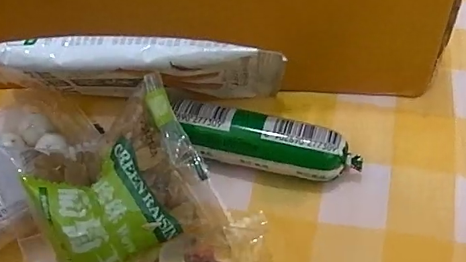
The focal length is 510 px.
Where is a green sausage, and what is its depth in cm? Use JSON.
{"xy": [262, 144], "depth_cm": 19.4}
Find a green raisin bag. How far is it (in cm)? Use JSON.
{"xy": [101, 222], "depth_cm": 16.0}
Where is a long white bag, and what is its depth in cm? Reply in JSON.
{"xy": [114, 64], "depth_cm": 17.3}
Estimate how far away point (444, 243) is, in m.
0.183
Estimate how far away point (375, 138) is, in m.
0.210
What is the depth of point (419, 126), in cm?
21.0
